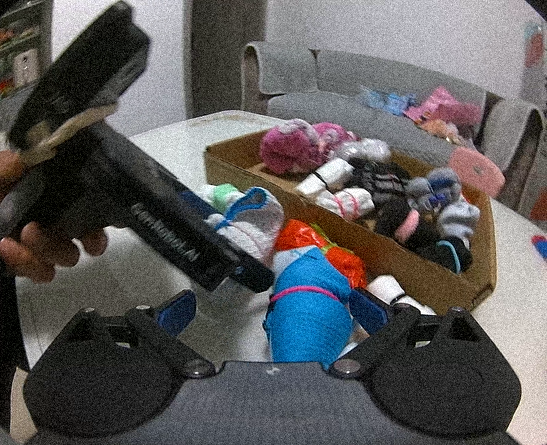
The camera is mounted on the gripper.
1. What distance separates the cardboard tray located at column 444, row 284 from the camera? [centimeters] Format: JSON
{"answer_cm": 14.9}
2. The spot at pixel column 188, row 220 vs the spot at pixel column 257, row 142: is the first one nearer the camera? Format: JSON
{"answer": true}
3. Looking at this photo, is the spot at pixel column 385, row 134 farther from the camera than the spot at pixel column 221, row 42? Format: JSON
{"answer": false}
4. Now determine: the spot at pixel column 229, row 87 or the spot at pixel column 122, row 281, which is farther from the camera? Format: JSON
{"answer": "spot at pixel column 229, row 87"}
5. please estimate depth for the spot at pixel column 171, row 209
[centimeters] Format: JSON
{"answer_cm": 10.2}
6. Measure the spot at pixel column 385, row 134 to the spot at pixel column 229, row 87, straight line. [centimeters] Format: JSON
{"answer_cm": 164.9}
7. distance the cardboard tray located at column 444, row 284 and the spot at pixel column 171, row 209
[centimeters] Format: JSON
{"answer_cm": 17.9}
